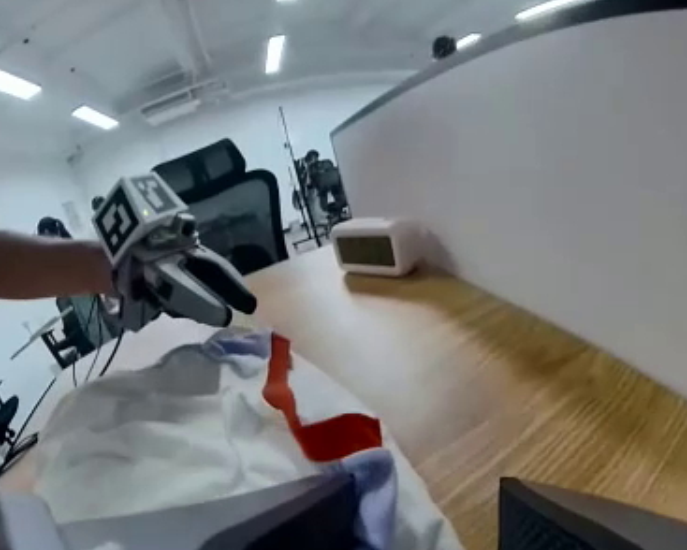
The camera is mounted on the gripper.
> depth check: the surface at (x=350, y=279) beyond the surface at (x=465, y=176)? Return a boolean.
true
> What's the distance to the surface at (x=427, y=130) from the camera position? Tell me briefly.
Roughly 0.319 m from the viewpoint.
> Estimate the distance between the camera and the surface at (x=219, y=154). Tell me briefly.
Estimated at 1.054 m.
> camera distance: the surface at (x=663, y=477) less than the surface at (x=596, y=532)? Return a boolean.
false
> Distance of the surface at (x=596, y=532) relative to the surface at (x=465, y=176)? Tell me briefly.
About 0.309 m.
